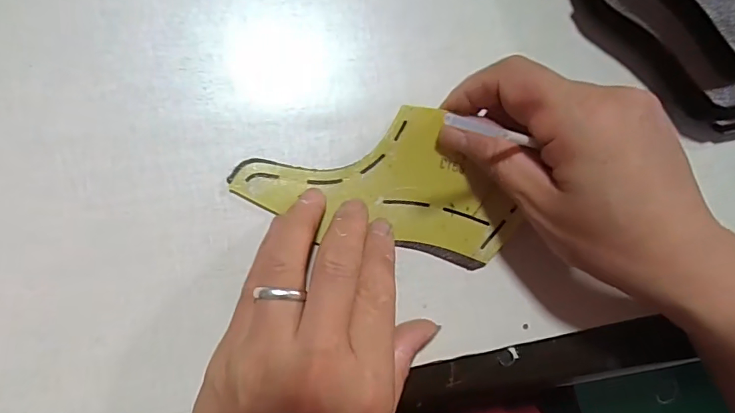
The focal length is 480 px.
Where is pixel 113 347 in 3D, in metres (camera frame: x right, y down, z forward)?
(-0.117, 0.065, 0.222)

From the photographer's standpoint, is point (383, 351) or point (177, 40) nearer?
point (383, 351)

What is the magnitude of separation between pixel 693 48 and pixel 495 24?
0.099 meters

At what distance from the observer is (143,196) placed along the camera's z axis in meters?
0.228

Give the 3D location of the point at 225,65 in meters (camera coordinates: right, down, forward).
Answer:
(-0.071, -0.070, 0.239)

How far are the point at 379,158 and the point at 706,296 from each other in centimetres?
14.9

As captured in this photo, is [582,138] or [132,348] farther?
[132,348]

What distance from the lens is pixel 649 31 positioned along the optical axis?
248 mm

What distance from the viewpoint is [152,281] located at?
227 mm

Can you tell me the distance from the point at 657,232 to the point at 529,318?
3.51 inches

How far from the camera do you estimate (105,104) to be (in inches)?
8.99

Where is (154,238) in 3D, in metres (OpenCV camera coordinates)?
(-0.101, 0.015, 0.228)

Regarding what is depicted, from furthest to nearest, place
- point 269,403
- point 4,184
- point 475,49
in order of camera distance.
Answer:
1. point 475,49
2. point 4,184
3. point 269,403

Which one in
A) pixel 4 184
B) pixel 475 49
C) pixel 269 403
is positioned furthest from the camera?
pixel 475 49

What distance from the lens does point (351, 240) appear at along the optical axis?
0.204m

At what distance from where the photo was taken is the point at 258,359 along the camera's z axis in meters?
0.185

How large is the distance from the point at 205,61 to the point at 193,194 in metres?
0.067

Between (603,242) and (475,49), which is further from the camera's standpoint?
(475,49)

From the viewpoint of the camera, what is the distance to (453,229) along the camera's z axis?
9.69 inches

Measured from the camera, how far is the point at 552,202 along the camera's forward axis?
19.9cm

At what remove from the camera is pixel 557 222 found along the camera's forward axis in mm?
200

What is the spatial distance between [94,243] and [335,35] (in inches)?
6.08

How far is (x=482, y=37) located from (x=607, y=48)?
0.233 feet
